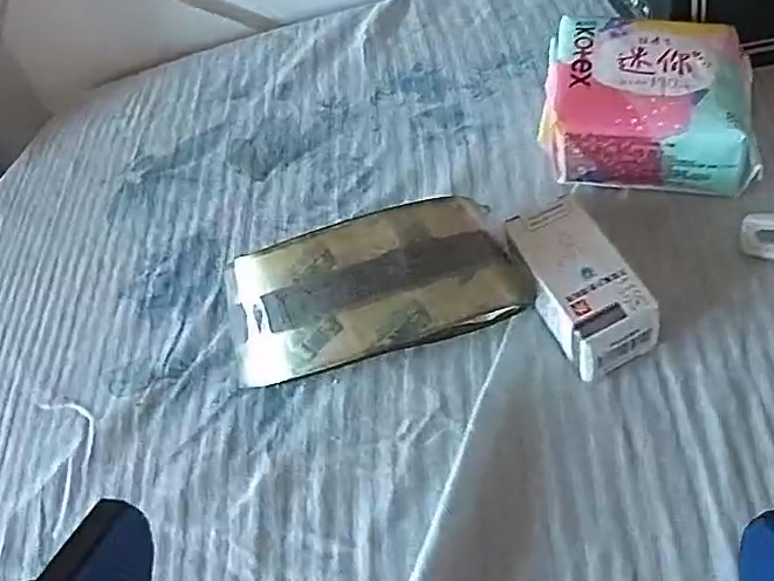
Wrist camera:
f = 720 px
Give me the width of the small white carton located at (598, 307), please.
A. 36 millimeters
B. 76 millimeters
A
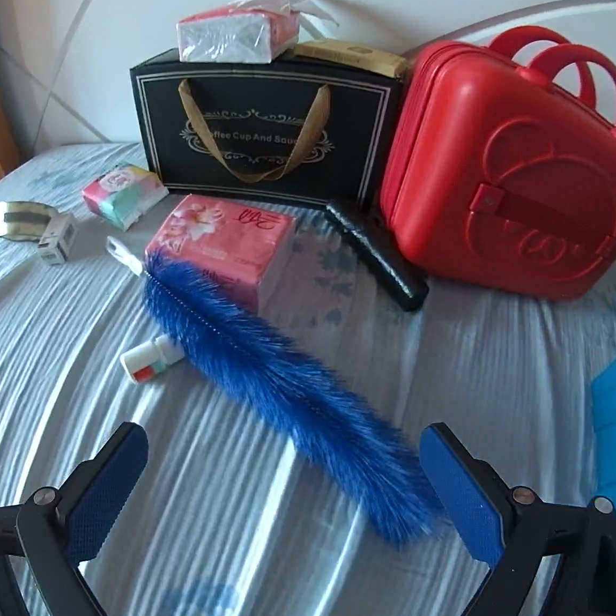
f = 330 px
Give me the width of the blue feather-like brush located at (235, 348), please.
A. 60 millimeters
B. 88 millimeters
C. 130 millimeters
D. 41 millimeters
A
